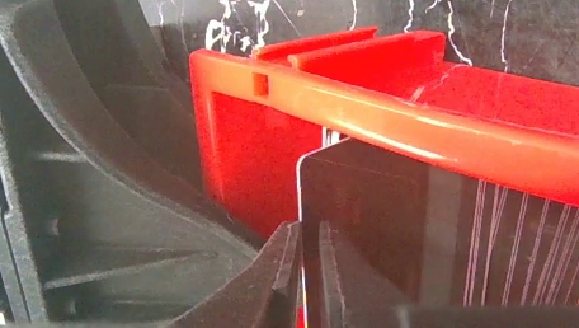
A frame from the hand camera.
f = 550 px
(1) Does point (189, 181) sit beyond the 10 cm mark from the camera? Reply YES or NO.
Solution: YES
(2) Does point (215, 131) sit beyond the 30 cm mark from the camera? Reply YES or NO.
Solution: NO
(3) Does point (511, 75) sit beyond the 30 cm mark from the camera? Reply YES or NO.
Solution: NO
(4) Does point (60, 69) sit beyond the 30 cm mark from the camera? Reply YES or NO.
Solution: NO
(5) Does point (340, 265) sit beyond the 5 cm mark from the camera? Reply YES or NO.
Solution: YES
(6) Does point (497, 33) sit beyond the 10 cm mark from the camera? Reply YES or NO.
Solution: YES
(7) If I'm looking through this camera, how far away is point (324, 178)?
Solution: Estimated at 15 cm.
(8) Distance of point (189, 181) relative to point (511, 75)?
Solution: Around 11 cm.
